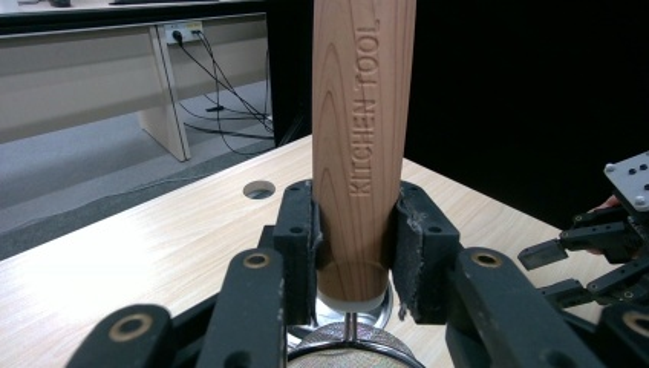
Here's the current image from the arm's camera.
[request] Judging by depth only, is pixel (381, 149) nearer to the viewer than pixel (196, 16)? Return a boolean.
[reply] true
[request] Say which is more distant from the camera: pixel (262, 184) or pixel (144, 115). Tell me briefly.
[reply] Pixel (144, 115), by depth.
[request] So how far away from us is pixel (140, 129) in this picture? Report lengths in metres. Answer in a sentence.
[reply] Pixel (140, 129) sits about 2.10 m away.
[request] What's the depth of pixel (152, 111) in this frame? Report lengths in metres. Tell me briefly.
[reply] Somewhere near 1.83 m.
